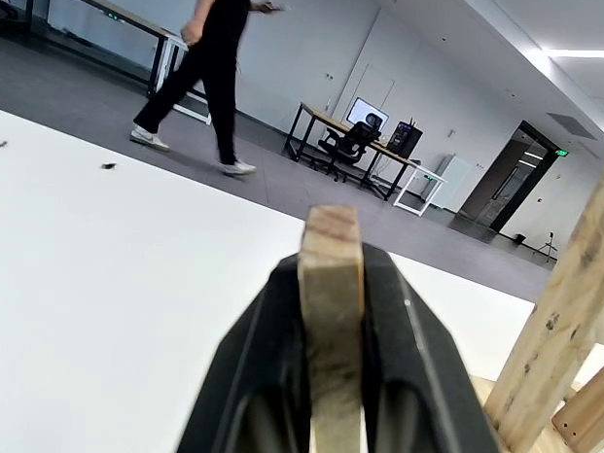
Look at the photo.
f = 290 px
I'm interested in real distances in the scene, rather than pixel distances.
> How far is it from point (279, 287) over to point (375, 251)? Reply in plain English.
The Euclidean distance from point (279, 287) to point (375, 251) measures 2.8 cm.
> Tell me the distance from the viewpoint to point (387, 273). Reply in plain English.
The range from the camera to point (387, 273) is 6.7 cm.
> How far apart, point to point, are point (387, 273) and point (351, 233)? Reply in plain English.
Point (387, 273) and point (351, 233) sit about 1.3 cm from each other.
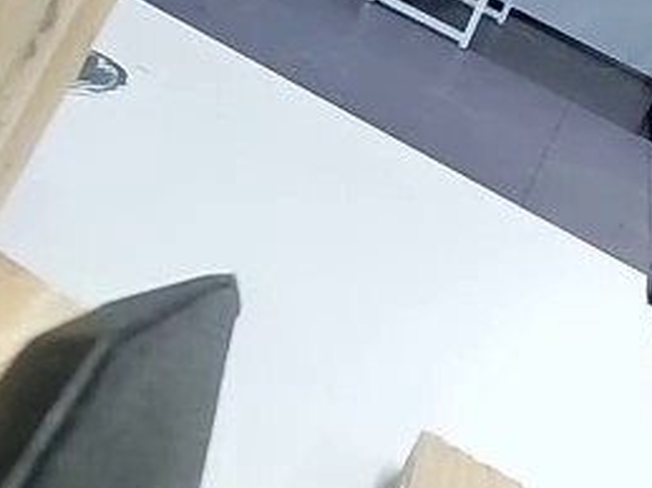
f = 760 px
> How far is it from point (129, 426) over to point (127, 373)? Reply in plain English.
The Euclidean distance from point (129, 426) to point (127, 373) measures 0.5 cm.
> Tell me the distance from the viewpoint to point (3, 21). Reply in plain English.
The range from the camera to point (3, 21) is 13.6 cm.
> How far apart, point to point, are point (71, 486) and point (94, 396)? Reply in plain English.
Point (71, 486) and point (94, 396) sit about 0.8 cm from each other.
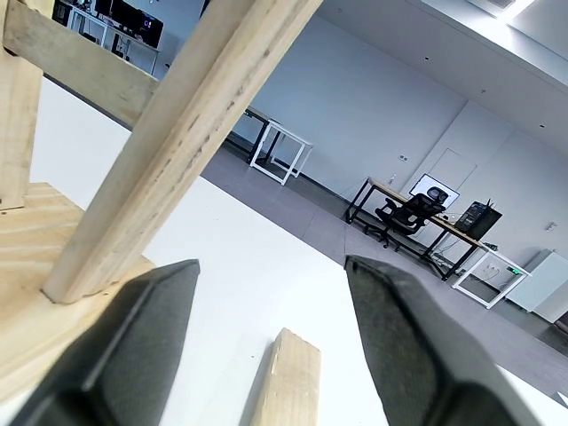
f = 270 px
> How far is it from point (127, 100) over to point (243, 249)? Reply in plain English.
The Euclidean distance from point (127, 100) to point (243, 249) measures 22.1 cm.
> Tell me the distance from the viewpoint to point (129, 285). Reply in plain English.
The range from the camera to point (129, 285) is 7.2 cm.
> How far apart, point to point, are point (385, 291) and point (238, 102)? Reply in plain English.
Point (385, 291) and point (238, 102) sit about 10.4 cm from each other.
